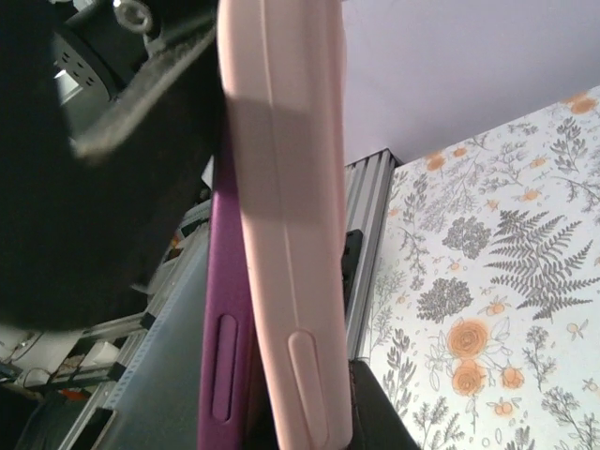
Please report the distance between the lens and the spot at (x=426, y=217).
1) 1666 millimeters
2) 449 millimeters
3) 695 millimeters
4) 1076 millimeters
2) 449 millimeters
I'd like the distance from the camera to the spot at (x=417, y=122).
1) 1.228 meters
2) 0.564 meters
2) 0.564 meters
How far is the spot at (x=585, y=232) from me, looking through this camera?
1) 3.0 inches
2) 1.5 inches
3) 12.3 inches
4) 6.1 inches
3) 12.3 inches
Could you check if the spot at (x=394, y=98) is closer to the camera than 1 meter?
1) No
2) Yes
2) Yes
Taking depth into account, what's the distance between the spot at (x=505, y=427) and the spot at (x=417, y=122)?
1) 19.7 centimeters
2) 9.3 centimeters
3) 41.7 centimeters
3) 41.7 centimeters
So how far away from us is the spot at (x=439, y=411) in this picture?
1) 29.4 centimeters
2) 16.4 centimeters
1) 29.4 centimeters
